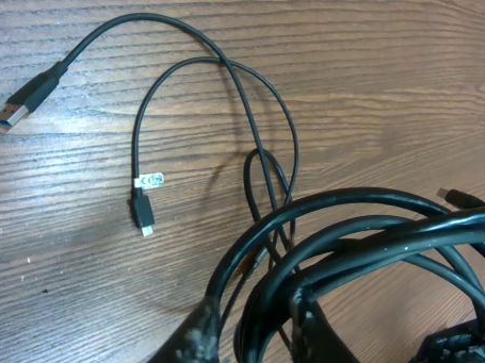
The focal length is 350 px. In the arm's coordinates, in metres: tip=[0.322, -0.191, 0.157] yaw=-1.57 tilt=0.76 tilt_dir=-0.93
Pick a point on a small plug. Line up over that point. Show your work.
Small plug: at (23, 101)
Spot straight below the gripper: (105, 234)
Error right in the picture ≈ -0.045 m
Error up in the picture ≈ 0.079 m
Picture right, in the arm's axes = (cos(yaw), sin(yaw)) = (cos(-1.57), sin(-1.57)) = (0.001, -1.000)
Picture up, in the arm's axes = (-sin(yaw), cos(yaw)) = (1.000, 0.001)
Move = error right * picture right + error up * picture up = -0.045 * (0.001, -1.000) + 0.079 * (1.000, 0.001) = (0.079, 0.045) m
Target = tip + move = (0.322, -0.191) + (0.079, 0.045) = (0.401, -0.146) m
Distance to move = sqrt(0.079^2 + 0.045^2) = 0.091 m
Lined up before the move (within 0.02 m)? 0.091 >= 0.02, so no
